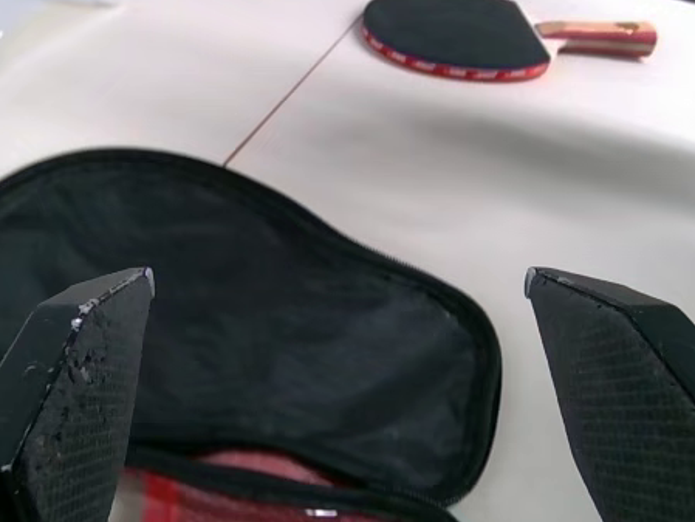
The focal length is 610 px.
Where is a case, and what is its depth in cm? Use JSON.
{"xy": [206, 315], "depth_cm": 28.6}
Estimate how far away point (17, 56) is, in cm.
45.1
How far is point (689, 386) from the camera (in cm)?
6.5
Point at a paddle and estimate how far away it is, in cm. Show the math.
Pixel: (457, 31)
Edge pixels: (362, 27), (652, 50)
Span in the image = √((652 - 362)² + (50 - 27)²) = 291 px
Real span ≈ 26.1 cm
Depth = focal length × real span / span in the image = 610 × 26.1 / 291 = 54.7 cm
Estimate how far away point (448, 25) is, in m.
0.529
